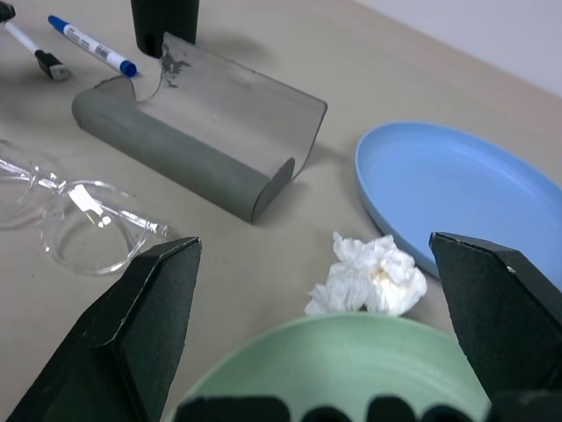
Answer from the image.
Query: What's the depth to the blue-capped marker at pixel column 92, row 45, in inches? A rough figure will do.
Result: It's about 13 in away.
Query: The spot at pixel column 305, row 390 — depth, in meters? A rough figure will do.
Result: The depth is 0.15 m.
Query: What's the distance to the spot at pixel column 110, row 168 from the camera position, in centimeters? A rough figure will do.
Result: Somewhere near 23 cm.
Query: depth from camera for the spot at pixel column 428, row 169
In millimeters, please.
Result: Roughly 293 mm from the viewpoint.
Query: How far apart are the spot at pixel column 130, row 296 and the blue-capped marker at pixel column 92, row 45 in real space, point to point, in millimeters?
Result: Looks like 339 mm.
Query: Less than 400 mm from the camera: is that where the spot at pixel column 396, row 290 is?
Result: Yes.
